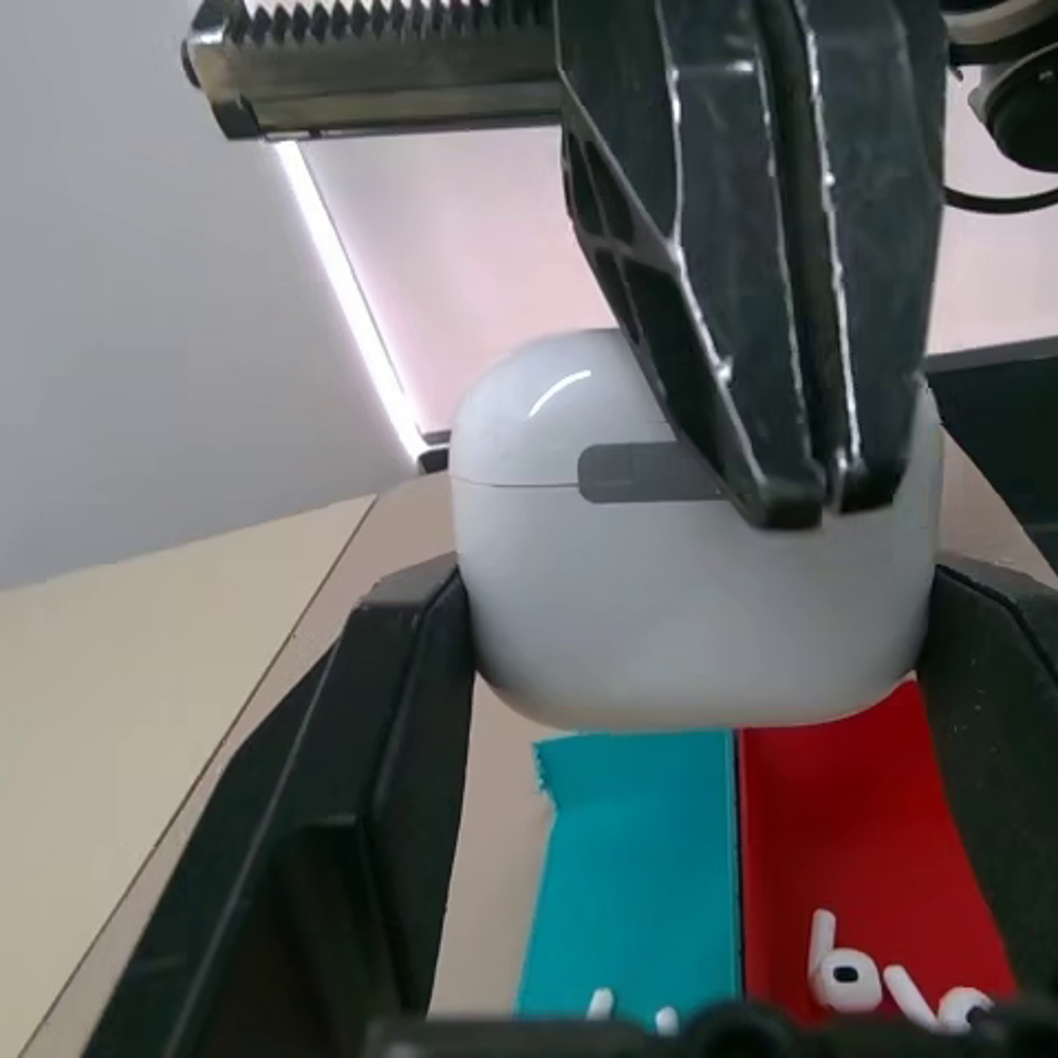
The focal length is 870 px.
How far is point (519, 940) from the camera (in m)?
0.263
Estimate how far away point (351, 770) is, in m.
0.063
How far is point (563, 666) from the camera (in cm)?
9.2
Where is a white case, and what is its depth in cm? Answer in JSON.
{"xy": [631, 596], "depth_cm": 9.0}
